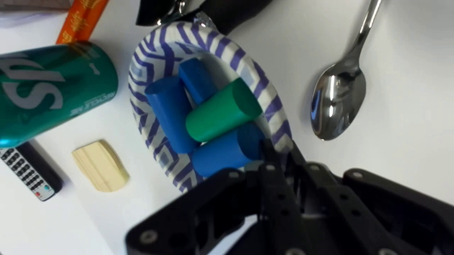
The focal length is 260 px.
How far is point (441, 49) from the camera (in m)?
0.180
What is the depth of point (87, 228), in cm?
43.5
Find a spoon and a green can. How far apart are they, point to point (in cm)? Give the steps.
Spoon: pixel (339, 100), depth ≈ 19.5 cm
Green can: pixel (53, 88), depth ≈ 20.4 cm
Gap in the image plane ≈ 22.0 cm
Depth gap = 20.4 - 19.5 = 0.9 cm
Straight-line distance = sqrt(gap in the image plane^2 + depth gap^2) = sqrt(22.0^2 + 0.9^2) = 22.0 cm
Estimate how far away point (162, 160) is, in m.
0.235
